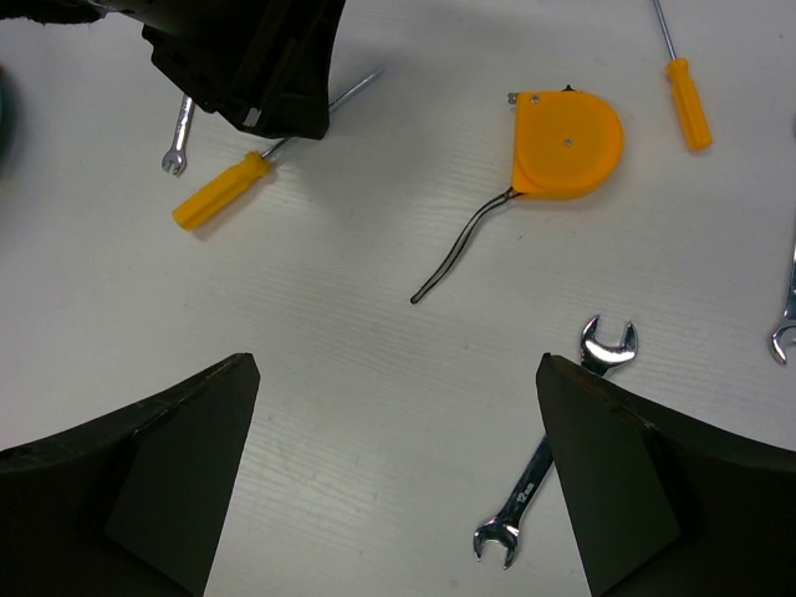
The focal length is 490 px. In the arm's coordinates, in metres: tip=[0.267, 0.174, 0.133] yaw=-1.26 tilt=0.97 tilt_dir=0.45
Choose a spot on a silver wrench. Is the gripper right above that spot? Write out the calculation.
Silver wrench: pixel (529, 484)
Spot straight below the gripper: (446, 357)
Gap right in the picture ≈ 0.043 m
Gap up in the picture ≈ -0.068 m
Picture right, in the arm's axes = (cos(yaw), sin(yaw)) = (cos(-1.26), sin(-1.26)) = (0.306, -0.952)
Picture up, in the arm's axes = (-sin(yaw), cos(yaw)) = (0.952, 0.306)
Move = gap right · picture right + gap up · picture up = 0.043 · (0.306, -0.952) + (-0.068) · (0.952, 0.306) = (-0.052, -0.062) m
Goal = tip + move = (0.267, 0.174) + (-0.052, -0.062) = (0.215, 0.112) m
Length of the move = √((-0.052)² + (-0.062)²) = 0.081 m
Lined up (within 0.02 m)? 0.081 ≥ 0.02, so no
